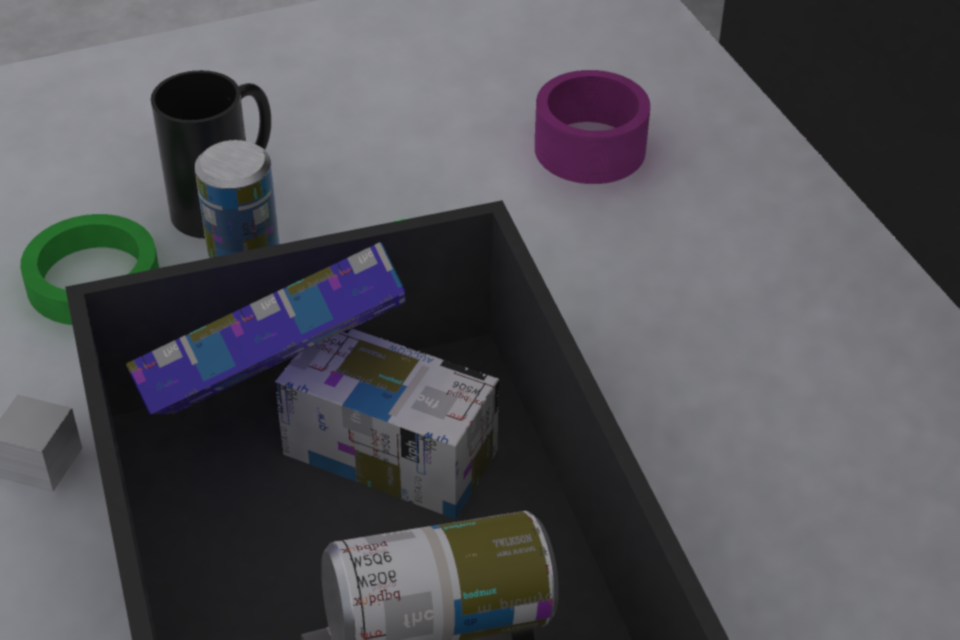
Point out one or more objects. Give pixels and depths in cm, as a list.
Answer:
- box [267, 332]: 96.0 cm

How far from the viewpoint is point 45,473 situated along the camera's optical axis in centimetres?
103.3

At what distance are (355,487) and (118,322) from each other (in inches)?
7.56

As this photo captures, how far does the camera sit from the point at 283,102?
4.478 ft

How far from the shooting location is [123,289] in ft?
3.34

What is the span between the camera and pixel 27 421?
1.04 meters

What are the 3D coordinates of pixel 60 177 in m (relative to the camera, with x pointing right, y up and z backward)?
(-0.346, 0.118, -1.287)

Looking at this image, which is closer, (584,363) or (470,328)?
(584,363)

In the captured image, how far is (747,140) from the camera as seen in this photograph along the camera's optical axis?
52.41 inches

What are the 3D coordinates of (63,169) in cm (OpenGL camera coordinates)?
(-34.6, 12.5, -129.5)

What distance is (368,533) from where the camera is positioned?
1.02 meters

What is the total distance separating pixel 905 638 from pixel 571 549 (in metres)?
0.21

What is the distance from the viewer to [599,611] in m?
0.98

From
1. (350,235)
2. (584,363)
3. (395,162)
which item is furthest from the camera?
(395,162)

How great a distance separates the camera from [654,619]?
2.976 feet

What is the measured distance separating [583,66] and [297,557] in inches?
23.41

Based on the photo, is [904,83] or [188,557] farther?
[904,83]

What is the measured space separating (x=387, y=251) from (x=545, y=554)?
0.29 meters
